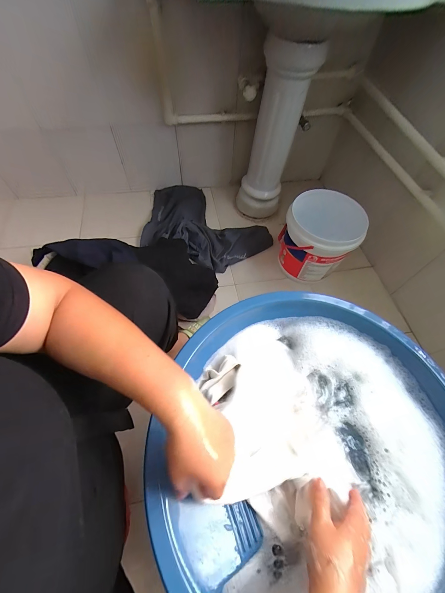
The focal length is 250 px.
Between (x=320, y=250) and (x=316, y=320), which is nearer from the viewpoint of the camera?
(x=316, y=320)

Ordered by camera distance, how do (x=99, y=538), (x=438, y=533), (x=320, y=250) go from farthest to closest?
(x=320, y=250) > (x=438, y=533) > (x=99, y=538)

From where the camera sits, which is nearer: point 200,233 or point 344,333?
point 344,333

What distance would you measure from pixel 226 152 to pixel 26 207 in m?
1.043

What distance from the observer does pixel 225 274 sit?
1.000 metres

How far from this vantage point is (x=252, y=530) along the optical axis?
333 mm

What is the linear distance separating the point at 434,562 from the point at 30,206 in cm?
174.3

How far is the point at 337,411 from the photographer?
0.426 meters

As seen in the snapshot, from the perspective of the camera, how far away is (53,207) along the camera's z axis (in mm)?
1273

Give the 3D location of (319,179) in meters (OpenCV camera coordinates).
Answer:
(0.517, -0.629, 1.339)

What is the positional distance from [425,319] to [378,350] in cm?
56.4

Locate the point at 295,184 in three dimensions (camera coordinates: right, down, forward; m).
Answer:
(0.370, -0.574, 1.276)

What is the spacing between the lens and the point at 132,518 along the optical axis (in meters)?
0.602

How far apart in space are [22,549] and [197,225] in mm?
977

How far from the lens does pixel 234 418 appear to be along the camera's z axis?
36.5 cm

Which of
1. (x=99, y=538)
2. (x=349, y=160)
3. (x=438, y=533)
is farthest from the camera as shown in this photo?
(x=349, y=160)

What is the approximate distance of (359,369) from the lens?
458 mm

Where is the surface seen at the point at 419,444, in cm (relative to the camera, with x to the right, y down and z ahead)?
(30.7, 23.1, 39.0)

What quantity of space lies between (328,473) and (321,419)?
2.88 inches

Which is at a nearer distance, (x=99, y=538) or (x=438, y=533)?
(x=99, y=538)

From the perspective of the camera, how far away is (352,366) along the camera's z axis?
460 mm

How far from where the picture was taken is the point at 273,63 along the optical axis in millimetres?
701

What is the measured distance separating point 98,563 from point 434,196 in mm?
1100
